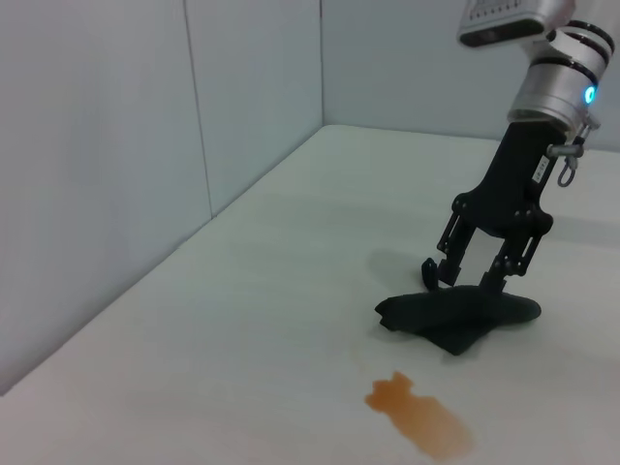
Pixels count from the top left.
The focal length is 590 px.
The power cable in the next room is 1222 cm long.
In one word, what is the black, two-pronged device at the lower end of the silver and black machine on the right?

Gripper

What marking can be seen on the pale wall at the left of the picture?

It has a thin vertical seam line running down it.

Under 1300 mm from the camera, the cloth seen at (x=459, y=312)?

Yes

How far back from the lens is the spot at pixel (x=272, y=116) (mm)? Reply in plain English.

Around 881 mm.

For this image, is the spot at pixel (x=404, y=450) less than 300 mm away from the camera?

No

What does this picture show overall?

A robot arm reaches down to a dark, crumpled cloth-like item on a white surface, with a blurry orange object nearby and pale walls behind.

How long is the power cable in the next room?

1222 cm

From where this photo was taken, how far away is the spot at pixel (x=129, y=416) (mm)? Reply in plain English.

484 mm from the camera.

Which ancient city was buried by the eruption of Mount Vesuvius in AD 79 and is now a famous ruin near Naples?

The city was Pompeii.

